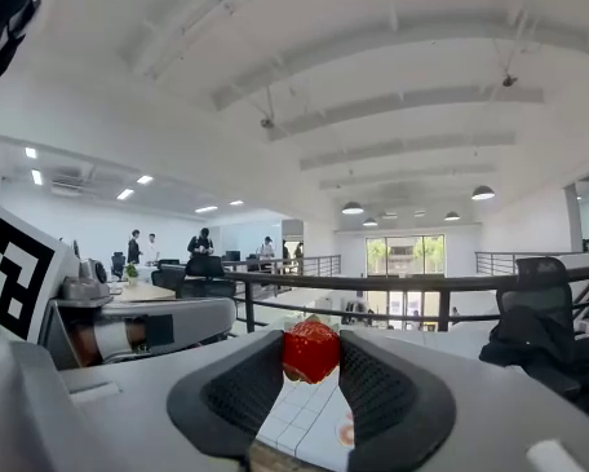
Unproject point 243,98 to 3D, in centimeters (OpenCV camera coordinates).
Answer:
(-85.3, -218.0, 271.0)

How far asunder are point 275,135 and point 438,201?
17.274 ft

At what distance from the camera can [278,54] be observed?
1997 mm

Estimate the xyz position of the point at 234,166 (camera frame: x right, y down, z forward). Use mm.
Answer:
(-1152, -1315, 3525)

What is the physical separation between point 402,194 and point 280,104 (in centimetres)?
477.6

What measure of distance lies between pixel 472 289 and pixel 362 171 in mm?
5334

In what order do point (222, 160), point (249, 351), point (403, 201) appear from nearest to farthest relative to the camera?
point (249, 351) < point (222, 160) < point (403, 201)

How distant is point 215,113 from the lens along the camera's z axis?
2.909m

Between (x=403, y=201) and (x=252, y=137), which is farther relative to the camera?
(x=403, y=201)

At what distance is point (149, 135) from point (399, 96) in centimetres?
396.4

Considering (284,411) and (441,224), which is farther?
(441,224)

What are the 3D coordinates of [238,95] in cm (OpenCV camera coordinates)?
(-91.8, -219.4, 262.4)

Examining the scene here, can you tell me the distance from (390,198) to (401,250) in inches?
70.57

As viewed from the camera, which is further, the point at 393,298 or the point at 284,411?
the point at 393,298

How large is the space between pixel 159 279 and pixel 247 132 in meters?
3.113

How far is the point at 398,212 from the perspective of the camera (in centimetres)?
594.2

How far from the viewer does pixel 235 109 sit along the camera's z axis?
299.1cm

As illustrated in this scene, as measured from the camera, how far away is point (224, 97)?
8.923 ft

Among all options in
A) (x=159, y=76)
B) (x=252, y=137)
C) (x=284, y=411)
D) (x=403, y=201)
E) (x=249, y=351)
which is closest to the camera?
(x=249, y=351)

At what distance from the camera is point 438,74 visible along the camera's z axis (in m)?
1.982

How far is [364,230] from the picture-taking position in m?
6.492

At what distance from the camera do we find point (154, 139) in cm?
221.2

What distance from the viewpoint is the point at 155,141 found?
2.233 meters
